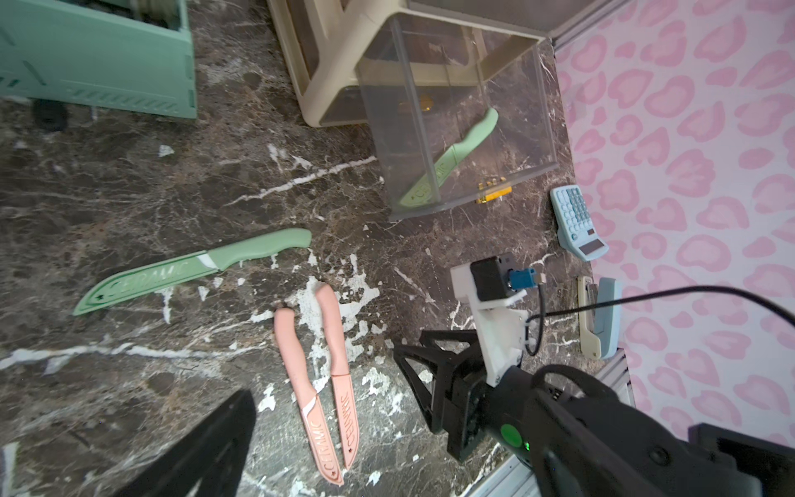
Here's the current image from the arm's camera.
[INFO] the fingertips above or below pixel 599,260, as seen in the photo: below
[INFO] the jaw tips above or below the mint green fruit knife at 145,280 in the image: below
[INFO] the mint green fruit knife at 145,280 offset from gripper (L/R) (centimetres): left by 18
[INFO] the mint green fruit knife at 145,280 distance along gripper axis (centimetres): 11
